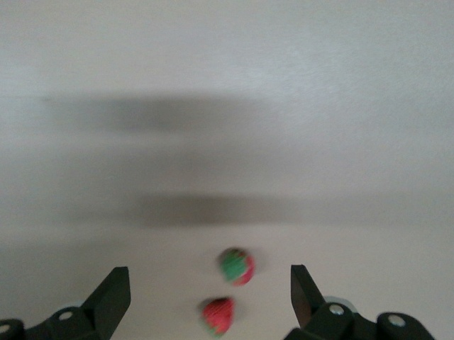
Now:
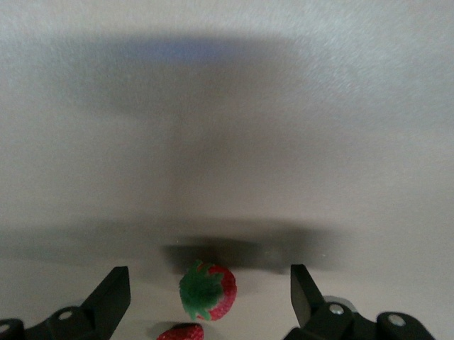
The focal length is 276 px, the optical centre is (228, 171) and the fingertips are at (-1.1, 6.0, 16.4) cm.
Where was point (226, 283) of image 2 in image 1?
[245, 262]
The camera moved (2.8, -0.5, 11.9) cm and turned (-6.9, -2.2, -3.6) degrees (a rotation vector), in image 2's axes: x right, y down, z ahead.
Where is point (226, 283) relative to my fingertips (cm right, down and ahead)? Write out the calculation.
In image 1: (245, 262)
Lens distortion: small
Corrected for the turn = (245, 262) rotated by (6.9, 2.2, 3.6) degrees = (250, 228)
Disparity in y = 228 − 283 = -55 px
Pixels from centre = 228 − 171 = 57 px
Depth = (focal length × move down − pixels from centre × move ahead) ÷ disparity = (276 × (-0.5) − 57 × 11.9) ÷ (-55) = (-138 − 678.3) ÷ (-55) = -816.3 ÷ (-55) = 14.8 cm
Right of the camera = (x − centre x) × depth ÷ focal length = (226 − 228) × 14.8 ÷ 276 = -0.1 cm
Down from the camera = (y − centre y) × depth ÷ focal length = (283 − 171) × 14.8 ÷ 276 = 6.0 cm
From the fingertips = (right, down, depth) − fingertips = (-0.1, 6.0, 14.8) − (-1.1, 6.0, 16.4) = (1.0, 0.0, -1.6) cm
Between the fingers? yes
